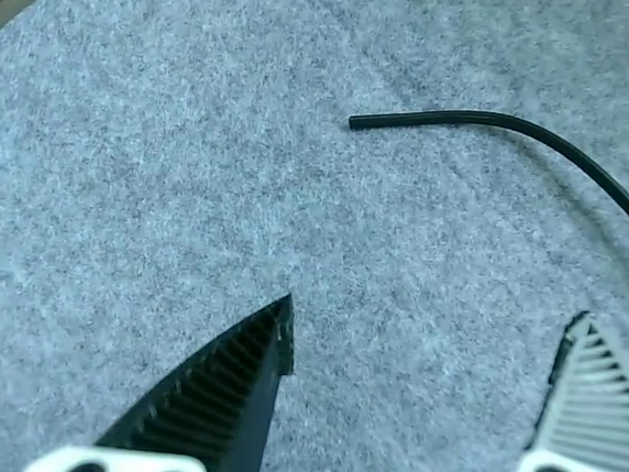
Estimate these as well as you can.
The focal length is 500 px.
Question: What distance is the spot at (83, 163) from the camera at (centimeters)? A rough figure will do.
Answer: The spot at (83, 163) sits about 19 centimeters away.

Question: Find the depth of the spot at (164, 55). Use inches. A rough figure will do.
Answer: That's 8 inches.

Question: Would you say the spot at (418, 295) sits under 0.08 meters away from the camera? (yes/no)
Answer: No

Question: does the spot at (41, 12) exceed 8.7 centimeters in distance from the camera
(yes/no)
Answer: Yes

